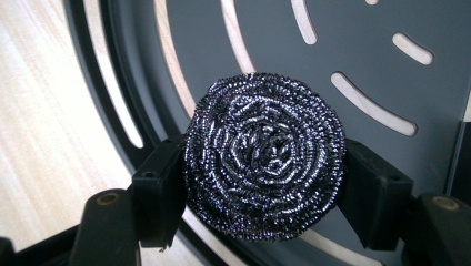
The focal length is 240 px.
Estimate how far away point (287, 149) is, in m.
0.067
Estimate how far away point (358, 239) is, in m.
0.141
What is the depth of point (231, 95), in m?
0.074
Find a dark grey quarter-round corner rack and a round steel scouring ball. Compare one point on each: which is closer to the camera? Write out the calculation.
Dark grey quarter-round corner rack: at (419, 90), depth ≈ 13.7 cm
Round steel scouring ball: at (266, 147), depth ≈ 6.7 cm
Depths: 6.7 < 13.7
Answer: round steel scouring ball
